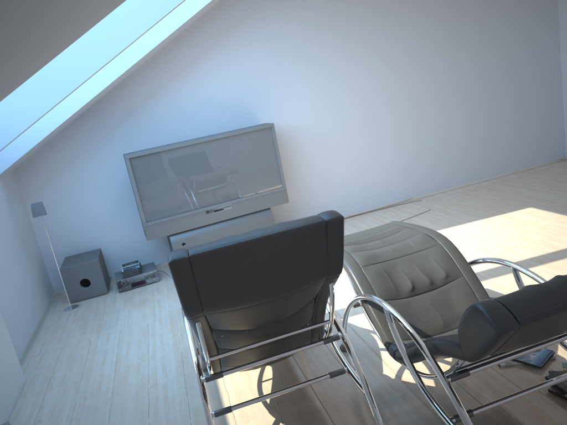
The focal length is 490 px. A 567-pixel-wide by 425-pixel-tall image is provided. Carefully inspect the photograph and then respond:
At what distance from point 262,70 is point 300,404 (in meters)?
4.14

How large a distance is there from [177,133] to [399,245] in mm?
3457

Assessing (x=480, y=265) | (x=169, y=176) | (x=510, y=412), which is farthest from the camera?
(x=169, y=176)

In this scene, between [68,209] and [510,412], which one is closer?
[510,412]

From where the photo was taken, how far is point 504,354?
2243 millimetres

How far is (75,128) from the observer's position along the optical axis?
17.9 feet

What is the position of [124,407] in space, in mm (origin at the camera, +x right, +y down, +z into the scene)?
(-1038, 1277, 3212)

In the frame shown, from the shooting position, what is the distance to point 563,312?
166 cm

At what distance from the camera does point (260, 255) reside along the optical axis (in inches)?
79.1

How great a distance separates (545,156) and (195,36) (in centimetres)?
523

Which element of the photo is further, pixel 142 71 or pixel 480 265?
pixel 142 71

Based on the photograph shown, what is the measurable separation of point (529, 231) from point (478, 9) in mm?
3318

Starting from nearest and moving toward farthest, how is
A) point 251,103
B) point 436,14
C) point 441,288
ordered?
1. point 441,288
2. point 251,103
3. point 436,14

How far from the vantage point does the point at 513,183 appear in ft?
21.7

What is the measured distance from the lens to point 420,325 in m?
2.75

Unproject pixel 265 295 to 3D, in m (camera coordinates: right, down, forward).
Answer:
(-0.08, 0.36, 2.13)

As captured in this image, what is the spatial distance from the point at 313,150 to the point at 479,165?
2.49 metres

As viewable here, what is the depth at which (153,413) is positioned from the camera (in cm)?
309

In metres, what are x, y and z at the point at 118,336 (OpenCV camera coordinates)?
(-1.45, 1.09, 4.29)

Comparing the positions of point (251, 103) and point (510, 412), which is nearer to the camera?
point (510, 412)

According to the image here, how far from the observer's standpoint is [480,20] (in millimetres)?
6519

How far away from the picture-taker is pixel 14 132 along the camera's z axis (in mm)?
3456

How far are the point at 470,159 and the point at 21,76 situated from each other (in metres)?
6.05
